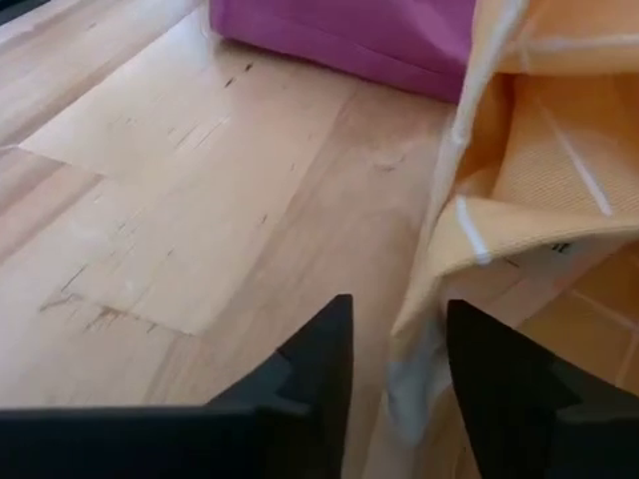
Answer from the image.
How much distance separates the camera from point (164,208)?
5.3 in
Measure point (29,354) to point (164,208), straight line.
2.0 in
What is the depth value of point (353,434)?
3.9 in
